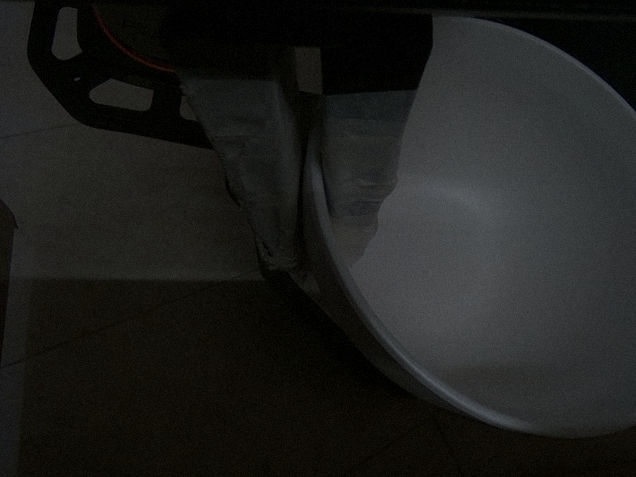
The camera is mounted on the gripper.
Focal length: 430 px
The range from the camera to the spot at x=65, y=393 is 58.1 centimeters.
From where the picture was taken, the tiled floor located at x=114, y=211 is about 68.7 centimeters away.
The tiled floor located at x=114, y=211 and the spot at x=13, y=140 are 19.6 centimeters apart.
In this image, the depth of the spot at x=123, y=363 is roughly 60.1 centimeters.
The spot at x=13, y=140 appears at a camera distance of 69.9 centimeters.
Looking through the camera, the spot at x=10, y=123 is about 70.8 centimeters away.
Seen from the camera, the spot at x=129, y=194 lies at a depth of 70.9 centimeters.
